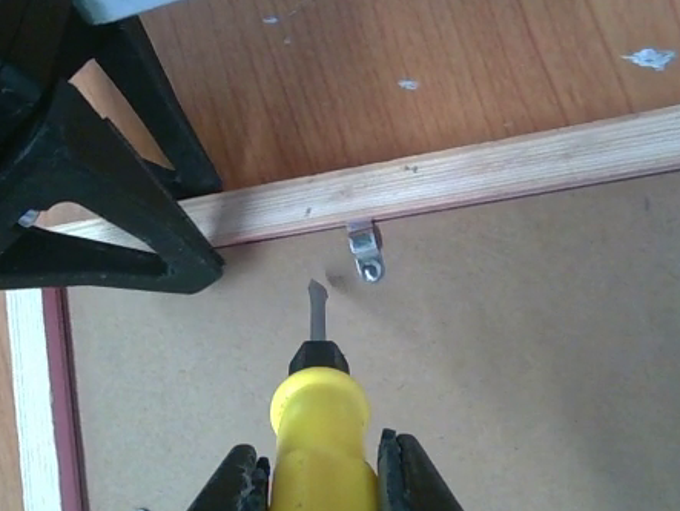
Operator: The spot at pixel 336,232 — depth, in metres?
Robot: approximately 0.194 meters
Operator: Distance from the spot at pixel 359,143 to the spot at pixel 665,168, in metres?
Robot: approximately 0.089 meters
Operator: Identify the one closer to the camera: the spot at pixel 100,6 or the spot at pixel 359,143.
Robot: the spot at pixel 100,6
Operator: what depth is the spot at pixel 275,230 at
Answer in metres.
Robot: approximately 0.190 meters
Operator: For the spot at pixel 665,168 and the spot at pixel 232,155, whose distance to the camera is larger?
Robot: the spot at pixel 232,155
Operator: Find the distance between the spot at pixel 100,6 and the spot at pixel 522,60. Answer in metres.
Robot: approximately 0.130 meters
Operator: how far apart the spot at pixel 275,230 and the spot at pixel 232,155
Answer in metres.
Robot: approximately 0.035 meters
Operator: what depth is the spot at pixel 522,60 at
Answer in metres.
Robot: approximately 0.188 meters
